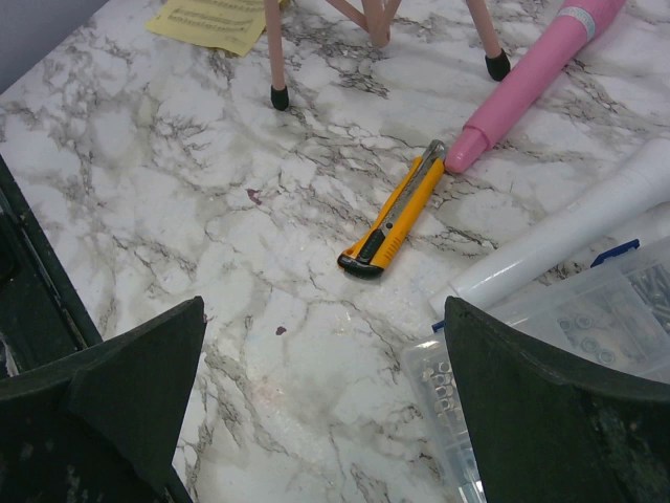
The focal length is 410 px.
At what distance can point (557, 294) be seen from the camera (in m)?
0.266

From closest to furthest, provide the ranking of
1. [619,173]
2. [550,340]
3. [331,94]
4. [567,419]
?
[567,419], [550,340], [619,173], [331,94]

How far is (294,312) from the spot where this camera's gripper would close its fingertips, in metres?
0.214

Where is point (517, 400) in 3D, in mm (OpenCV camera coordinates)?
(38, 31, 87)

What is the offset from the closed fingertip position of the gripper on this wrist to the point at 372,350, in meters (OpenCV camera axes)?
(0.033, 0.057, 0.178)

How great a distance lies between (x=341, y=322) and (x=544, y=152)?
0.227 m

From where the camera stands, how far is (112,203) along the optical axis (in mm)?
477

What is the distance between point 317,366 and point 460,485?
0.435 feet

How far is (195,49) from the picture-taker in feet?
1.801

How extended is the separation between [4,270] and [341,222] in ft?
1.361

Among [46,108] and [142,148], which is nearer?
[142,148]

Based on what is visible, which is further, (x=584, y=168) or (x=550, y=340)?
(x=584, y=168)

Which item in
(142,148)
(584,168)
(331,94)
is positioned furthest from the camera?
(142,148)

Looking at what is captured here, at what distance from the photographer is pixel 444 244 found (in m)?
0.344

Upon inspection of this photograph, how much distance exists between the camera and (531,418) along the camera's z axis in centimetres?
8.1

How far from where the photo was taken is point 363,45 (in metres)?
0.462

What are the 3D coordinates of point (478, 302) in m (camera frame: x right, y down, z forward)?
(0.101, 0.034, 0.293)

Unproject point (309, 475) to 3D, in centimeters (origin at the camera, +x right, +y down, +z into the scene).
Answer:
(-2.2, 16.4, 30.4)

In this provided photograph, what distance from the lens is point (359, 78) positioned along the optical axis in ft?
1.457

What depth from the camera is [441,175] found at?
1.181 ft

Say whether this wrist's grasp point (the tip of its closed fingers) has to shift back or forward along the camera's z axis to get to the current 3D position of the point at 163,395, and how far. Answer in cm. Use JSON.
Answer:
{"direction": "back", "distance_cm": 3.5}

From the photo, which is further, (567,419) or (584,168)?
(584,168)

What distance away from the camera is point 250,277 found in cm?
38.5

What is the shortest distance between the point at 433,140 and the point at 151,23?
49.6 centimetres

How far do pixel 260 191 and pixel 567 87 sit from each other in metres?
0.306

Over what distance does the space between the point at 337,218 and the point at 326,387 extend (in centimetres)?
15.0

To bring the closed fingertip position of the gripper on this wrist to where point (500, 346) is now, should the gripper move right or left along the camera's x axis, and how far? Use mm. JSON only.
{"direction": "right", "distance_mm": 44}
